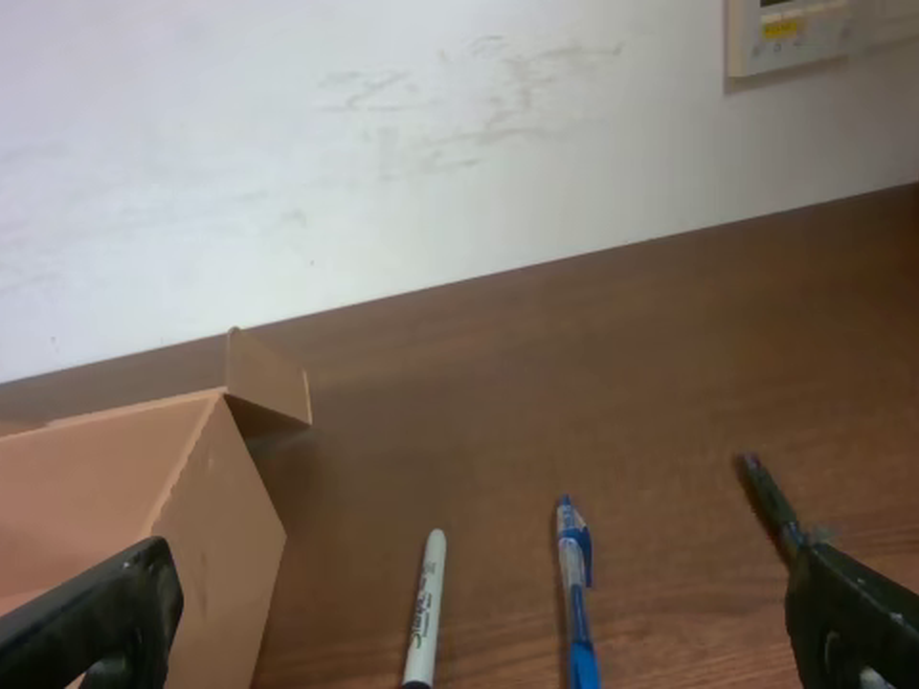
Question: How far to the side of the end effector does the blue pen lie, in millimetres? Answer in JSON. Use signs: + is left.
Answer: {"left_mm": -44}

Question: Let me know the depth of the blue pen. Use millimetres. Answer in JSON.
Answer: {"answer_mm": 314}

